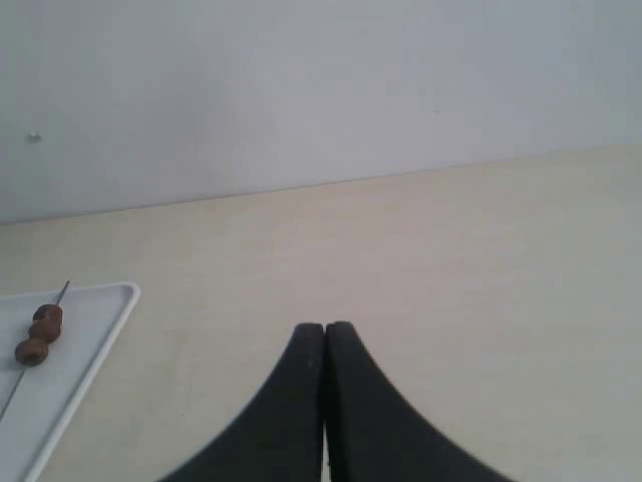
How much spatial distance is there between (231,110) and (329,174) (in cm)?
15.6

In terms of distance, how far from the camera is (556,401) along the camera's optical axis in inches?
12.87

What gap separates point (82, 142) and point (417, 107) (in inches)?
17.60

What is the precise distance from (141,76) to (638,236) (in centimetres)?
57.7

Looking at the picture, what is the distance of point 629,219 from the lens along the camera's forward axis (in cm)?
49.9

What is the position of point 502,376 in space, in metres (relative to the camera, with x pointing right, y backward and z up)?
(0.128, -0.351, -0.108)

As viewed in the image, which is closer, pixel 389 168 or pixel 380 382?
pixel 380 382

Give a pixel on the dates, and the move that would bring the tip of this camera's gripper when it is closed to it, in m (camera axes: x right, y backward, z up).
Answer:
(39,334), offset (-0.250, -0.324, -0.067)

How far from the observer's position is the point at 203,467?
0.209 ft

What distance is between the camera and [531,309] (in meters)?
0.405

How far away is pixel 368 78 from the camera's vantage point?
611 millimetres

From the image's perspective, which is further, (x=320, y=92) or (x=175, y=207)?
(x=175, y=207)

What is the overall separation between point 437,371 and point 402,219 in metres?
0.232

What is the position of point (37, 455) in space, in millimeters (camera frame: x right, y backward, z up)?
(-197, -349, -163)

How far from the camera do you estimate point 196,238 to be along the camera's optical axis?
1.967 feet

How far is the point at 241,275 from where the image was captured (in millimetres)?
512

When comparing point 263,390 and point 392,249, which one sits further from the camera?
point 392,249

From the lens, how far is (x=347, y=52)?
0.595 m
